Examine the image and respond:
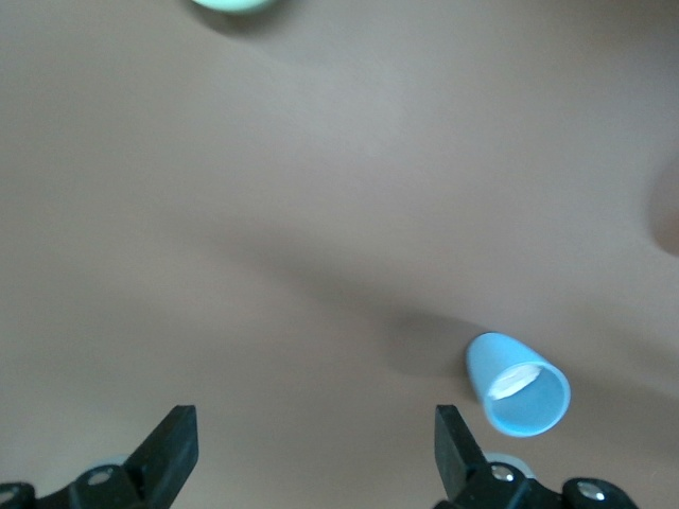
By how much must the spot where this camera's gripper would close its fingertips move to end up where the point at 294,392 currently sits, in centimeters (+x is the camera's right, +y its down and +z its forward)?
(-4.8, 10.0, 33.2)

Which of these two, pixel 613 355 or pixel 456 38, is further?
pixel 613 355

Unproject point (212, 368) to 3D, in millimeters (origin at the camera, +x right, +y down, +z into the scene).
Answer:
(-155, 131, 489)

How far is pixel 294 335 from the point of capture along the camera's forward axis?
1.579ft

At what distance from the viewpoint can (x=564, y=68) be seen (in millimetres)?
422

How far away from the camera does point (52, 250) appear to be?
45.7 centimetres

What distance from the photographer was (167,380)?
491 millimetres

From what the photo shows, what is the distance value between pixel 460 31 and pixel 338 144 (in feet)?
0.549

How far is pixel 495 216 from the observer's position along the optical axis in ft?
1.489

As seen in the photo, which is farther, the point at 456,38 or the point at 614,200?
the point at 614,200

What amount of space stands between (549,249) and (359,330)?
234 mm

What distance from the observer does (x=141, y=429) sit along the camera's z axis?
0.505 metres

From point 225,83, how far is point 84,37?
147 mm

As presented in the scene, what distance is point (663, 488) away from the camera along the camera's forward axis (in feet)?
1.733

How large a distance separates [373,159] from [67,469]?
53.8 centimetres

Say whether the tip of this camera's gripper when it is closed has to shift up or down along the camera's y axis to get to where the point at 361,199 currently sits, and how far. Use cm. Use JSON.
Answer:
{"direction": "up", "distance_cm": 12.7}

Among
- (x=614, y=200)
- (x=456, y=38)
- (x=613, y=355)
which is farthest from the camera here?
(x=613, y=355)

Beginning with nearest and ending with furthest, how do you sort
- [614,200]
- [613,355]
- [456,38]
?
1. [456,38]
2. [614,200]
3. [613,355]

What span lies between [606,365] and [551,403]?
0.141 meters

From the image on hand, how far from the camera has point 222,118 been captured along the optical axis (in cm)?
43.0

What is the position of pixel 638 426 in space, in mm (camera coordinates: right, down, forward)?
(369, 210, 510)

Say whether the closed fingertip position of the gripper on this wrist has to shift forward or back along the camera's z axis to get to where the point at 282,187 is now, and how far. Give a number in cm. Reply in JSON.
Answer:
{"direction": "forward", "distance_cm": 28.1}

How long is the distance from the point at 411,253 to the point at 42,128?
0.416 meters

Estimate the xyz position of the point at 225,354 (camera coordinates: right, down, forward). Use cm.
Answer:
(-13.9, 11.3, 48.5)

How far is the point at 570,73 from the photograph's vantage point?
16.66 inches

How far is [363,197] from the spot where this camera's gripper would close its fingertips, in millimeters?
314

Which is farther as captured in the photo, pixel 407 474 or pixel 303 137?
pixel 407 474
